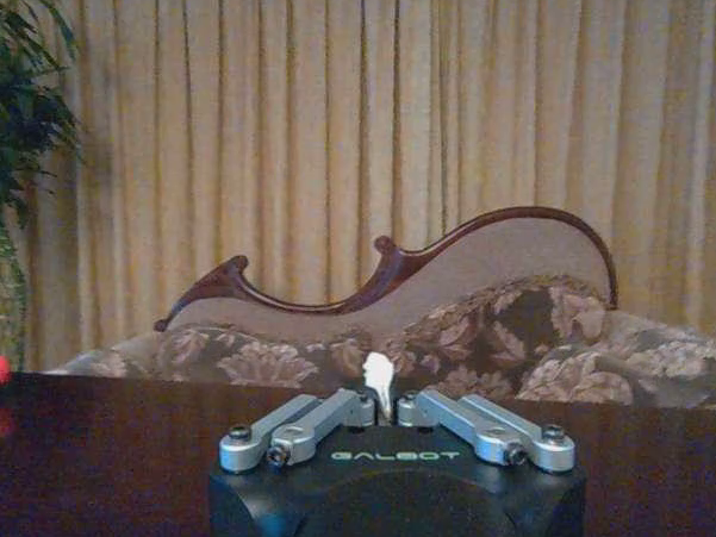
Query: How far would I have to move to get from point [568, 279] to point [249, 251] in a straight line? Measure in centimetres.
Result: 148.9 cm
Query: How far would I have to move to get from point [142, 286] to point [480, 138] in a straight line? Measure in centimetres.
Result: 185.7 cm
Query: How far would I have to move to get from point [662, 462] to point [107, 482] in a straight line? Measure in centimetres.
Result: 45.5 cm
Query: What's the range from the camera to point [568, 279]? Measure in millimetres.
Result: 1397 mm
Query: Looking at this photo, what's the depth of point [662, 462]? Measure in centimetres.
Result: 39.0 cm
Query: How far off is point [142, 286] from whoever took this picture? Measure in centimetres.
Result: 243.7 cm
